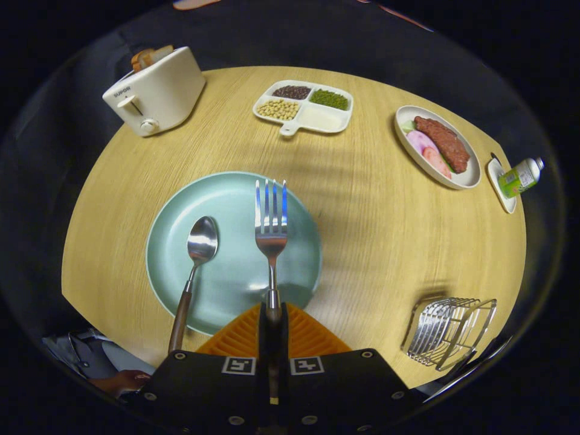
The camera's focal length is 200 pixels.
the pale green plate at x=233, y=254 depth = 9 inches
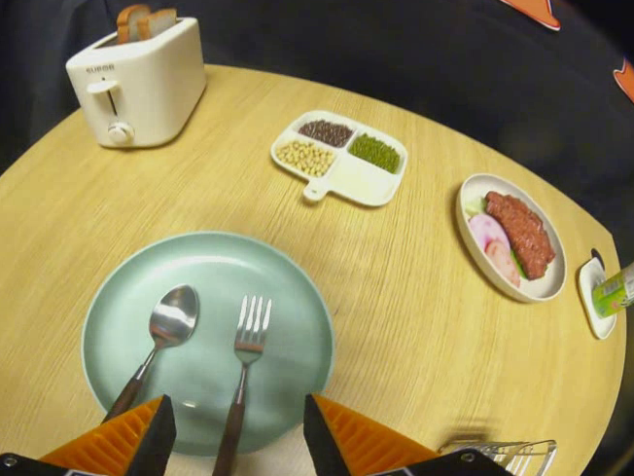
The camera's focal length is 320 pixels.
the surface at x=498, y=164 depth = 20 inches
